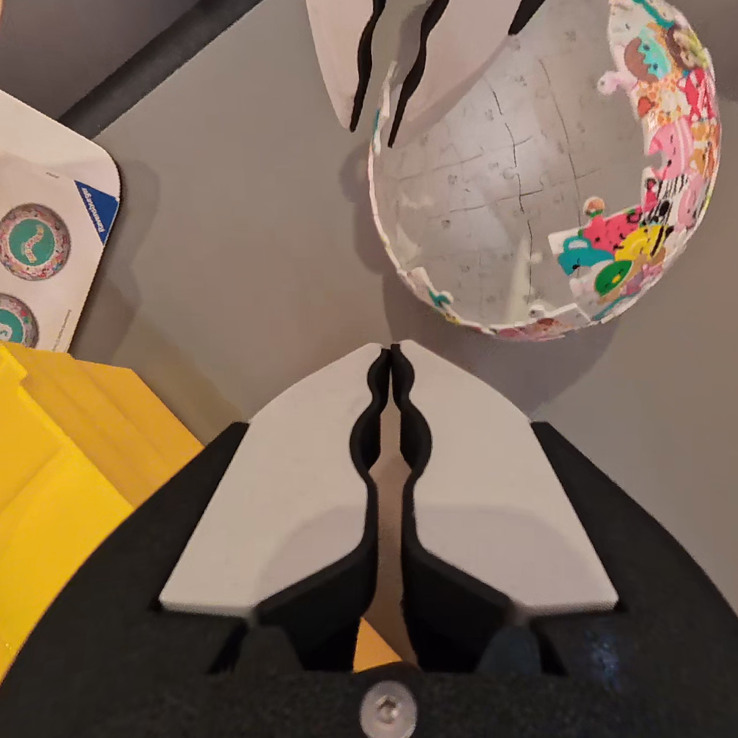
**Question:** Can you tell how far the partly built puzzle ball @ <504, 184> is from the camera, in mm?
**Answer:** The partly built puzzle ball @ <504, 184> sits about 146 millimetres away.

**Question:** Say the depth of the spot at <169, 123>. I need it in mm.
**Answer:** Somewhere near 298 millimetres.

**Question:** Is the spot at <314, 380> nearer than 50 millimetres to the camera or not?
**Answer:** nope

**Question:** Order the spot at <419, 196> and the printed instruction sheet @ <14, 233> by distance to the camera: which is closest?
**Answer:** Pretty sure it's the spot at <419, 196>.

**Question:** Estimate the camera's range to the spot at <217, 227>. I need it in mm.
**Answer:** Depth: 291 millimetres.

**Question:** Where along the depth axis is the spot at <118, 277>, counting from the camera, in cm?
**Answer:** It's 30.3 centimetres away.

